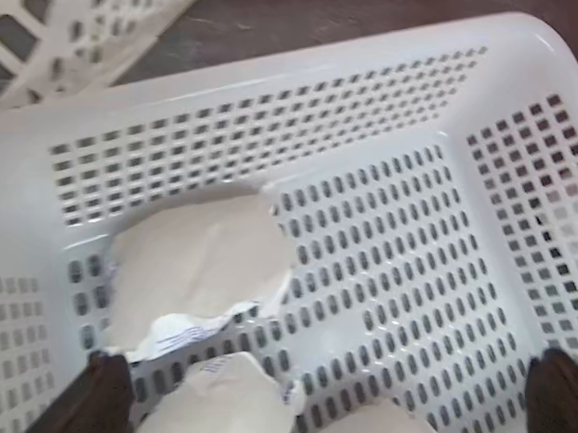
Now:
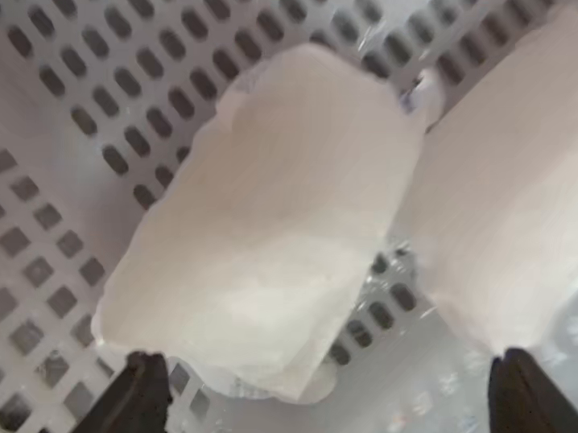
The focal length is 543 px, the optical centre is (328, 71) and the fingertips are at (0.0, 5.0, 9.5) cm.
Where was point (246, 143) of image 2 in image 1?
[206, 403]
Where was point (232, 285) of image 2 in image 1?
out of view
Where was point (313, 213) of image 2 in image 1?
out of view
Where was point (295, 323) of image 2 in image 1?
out of view
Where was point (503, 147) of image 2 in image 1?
out of view
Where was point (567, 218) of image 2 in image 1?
out of view
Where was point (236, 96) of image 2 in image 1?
[208, 374]
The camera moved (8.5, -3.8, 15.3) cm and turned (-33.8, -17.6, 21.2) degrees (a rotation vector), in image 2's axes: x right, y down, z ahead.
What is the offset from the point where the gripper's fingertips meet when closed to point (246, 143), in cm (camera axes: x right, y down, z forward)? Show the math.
In image 1: (206, 403)
Lens distortion: small
Corrected for the turn = (206, 403) rotated by (33.8, 17.6, -21.2) degrees = (436, 42)
Parallax in x = 436 − 246 = 190 px
Pixels from centre = 436 − 328 = 108 px
Depth = (focal length × move right − pixels from centre × move ahead) / parallax = (543 × 8.5 − 108 × 15.3) / 190 = (4615.5 − 1652.4) / 190 = 2963.1 / 190 = 15.6 cm
Right of the camera ≈ -2.4 cm
Down from the camera ≈ 1.9 cm
From the fingertips = (right, down, depth) − fingertips = (-2.4, 1.9, 15.6) − (0.0, 5.0, 9.5) = (-2.4, -3.1, 6.1) cm
Between the fingers? no
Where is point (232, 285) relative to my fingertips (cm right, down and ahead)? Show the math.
In image 1: out of view, so can't triangulate
Depth ≈ 14.1 cm
Right of the camera ≈ -2.5 cm
Down from the camera ≈ 5.2 cm
From the fingertips = (right, down, depth) − fingertips = (-2.5, 5.2, 14.1) − (0.0, 5.0, 9.5) = (-2.5, 0.2, 4.6) cm
Between the fingers? no
